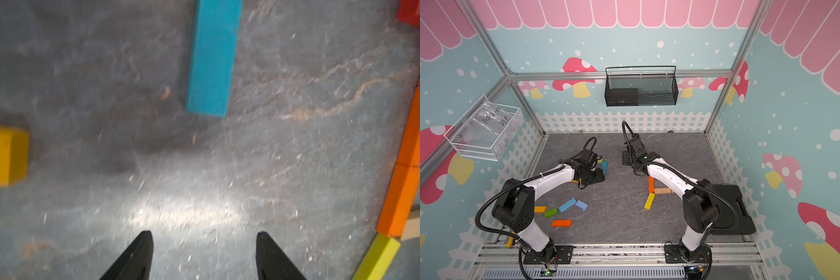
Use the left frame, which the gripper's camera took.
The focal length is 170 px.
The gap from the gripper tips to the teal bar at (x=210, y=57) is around 11.0 centimetres.
